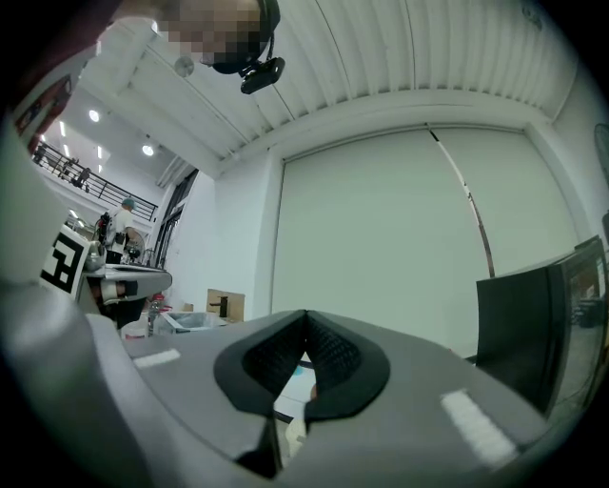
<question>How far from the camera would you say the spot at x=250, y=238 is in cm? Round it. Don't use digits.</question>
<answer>one hundred twenty-two centimetres</answer>
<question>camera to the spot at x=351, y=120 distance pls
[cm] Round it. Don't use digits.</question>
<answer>one hundred fifteen centimetres</answer>
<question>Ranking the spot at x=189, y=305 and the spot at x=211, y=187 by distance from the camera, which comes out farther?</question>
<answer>the spot at x=211, y=187</answer>
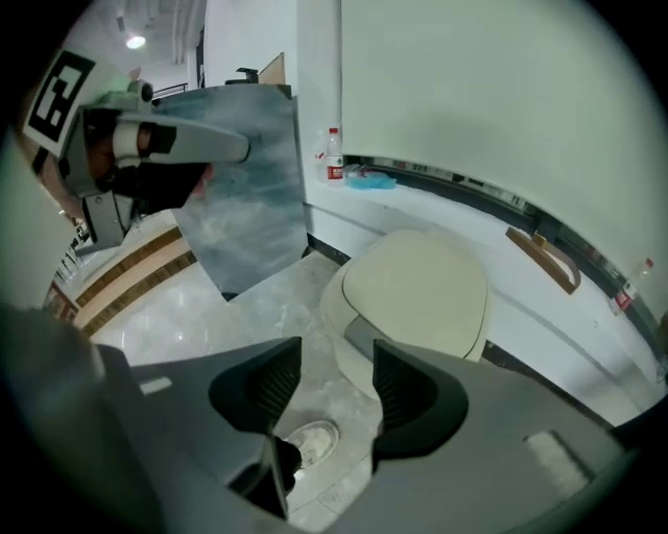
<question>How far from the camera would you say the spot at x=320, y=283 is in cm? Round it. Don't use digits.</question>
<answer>seventy-three centimetres</answer>
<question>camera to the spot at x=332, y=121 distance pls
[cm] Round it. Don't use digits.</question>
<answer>fifty-seven centimetres</answer>
